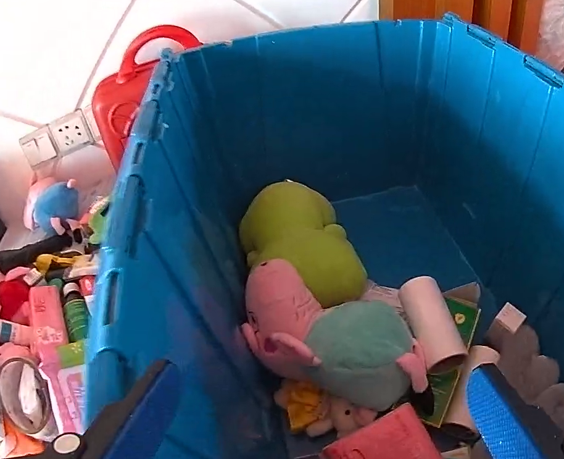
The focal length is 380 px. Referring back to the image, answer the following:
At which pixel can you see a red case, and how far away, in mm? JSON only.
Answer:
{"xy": [125, 107], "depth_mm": 595}

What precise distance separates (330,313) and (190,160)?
200mm

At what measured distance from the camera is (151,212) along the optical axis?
219 mm

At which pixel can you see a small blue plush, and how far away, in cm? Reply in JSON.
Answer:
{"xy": [54, 203], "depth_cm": 64.1}

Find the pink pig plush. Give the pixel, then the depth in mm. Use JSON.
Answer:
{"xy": [323, 336], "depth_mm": 342}

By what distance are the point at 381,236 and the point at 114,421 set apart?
521 mm

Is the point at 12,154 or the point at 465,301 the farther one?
the point at 12,154

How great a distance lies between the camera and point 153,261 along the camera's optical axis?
20.1 centimetres

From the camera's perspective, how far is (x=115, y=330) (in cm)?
13.7

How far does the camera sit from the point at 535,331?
362 mm

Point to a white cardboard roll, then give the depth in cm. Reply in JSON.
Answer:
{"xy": [429, 324], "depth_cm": 34.8}

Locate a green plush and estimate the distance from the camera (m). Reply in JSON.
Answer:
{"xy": [304, 243], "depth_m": 0.433}

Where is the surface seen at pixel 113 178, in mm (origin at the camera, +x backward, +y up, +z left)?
(-773, 115, 372)

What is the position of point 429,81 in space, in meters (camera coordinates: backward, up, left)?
(-0.507, 0.226, -0.214)

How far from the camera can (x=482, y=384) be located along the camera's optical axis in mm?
93

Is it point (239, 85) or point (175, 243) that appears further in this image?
point (239, 85)

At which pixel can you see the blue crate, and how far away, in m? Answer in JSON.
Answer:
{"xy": [506, 151], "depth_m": 0.380}

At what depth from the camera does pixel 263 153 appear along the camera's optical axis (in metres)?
0.550

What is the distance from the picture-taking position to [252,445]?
25.0 cm

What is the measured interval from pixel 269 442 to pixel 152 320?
0.668 ft

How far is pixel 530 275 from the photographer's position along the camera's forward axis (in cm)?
36.8

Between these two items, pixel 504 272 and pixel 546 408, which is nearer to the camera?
pixel 546 408

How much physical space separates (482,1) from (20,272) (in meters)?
1.106
